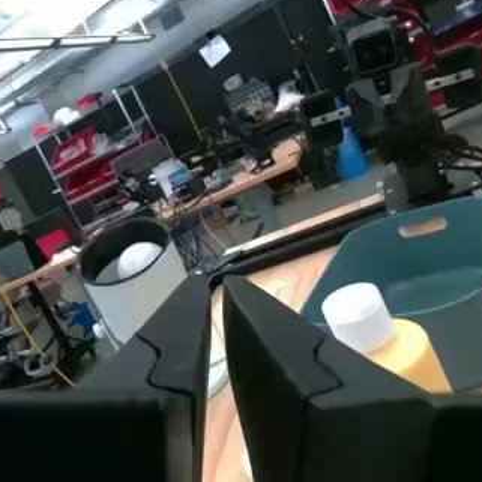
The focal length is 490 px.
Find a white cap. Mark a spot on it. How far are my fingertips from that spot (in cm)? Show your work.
Where the fingertips would meet: pixel (217, 301), depth ≈ 11.0 cm
White cap: pixel (359, 322), depth ≈ 21.6 cm
Forward = object depth − fingertip depth = 21.6 − 11.0 = 10.6 cm
Right of the fingertips ≈ 7.3 cm
Down from the fingertips ≈ 2.8 cm
Total distance = √(forward² + right² + down²) = √(10.6² + 7.3² + 2.8²) = 13.2 cm
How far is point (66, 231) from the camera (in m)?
2.971
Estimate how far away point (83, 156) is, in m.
5.213
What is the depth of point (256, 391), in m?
0.079
